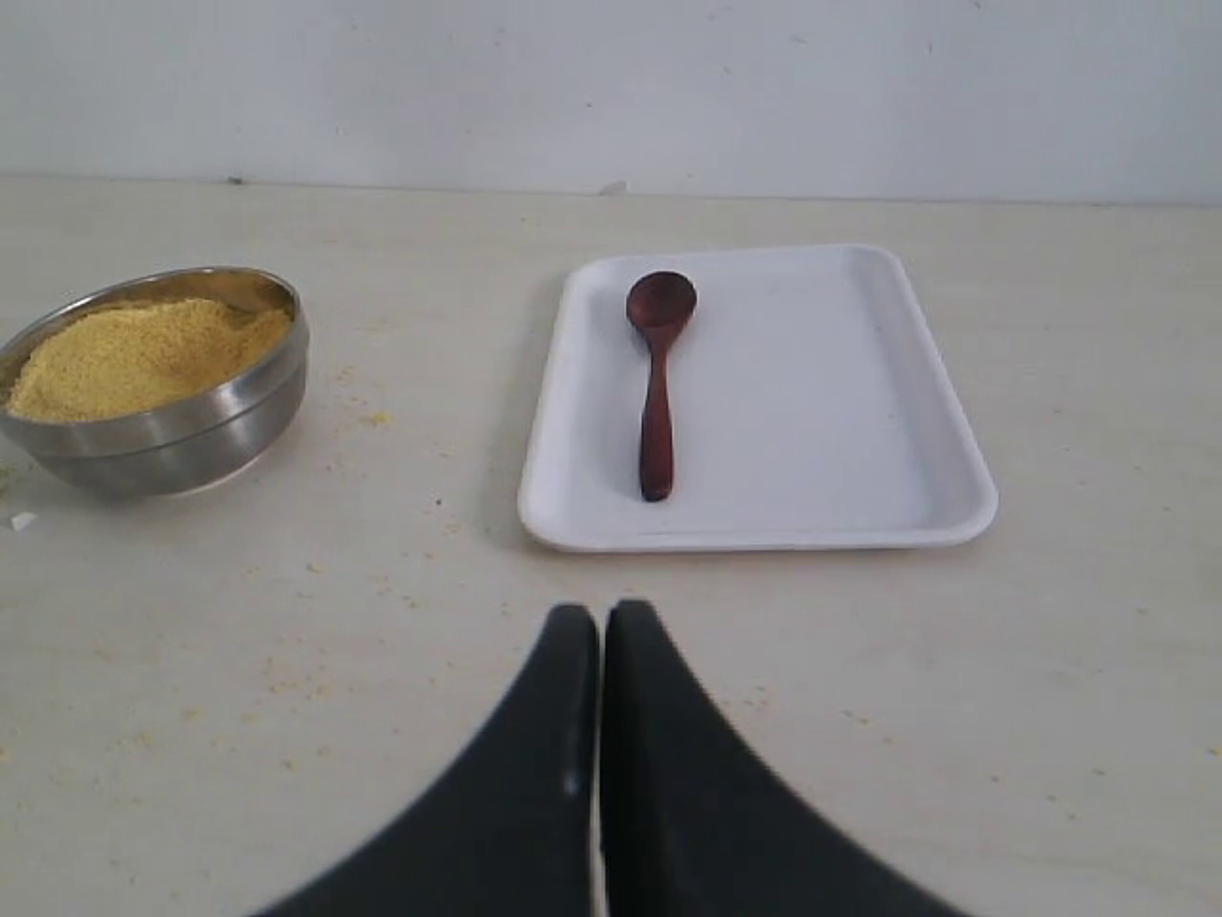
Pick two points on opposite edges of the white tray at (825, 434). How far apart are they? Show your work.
Actual size ≈ 19.6 cm
Edge pixels: (538, 403), (953, 394)
Size in the image = √((953 − 538)² + (403 − 394)²) = 415 px
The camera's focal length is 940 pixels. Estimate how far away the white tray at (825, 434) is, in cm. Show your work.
Depth = focal length × actual size ÷ size in the image = 940 × 19.6 ÷ 415 = 44.4 cm
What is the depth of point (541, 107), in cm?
66.5
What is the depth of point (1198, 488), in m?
0.389
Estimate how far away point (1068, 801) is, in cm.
28.4
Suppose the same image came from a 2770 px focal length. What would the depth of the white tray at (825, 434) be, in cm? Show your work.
Depth = focal length × actual size ÷ size in the image = 2770 × 19.6 ÷ 415 = 130.8 cm
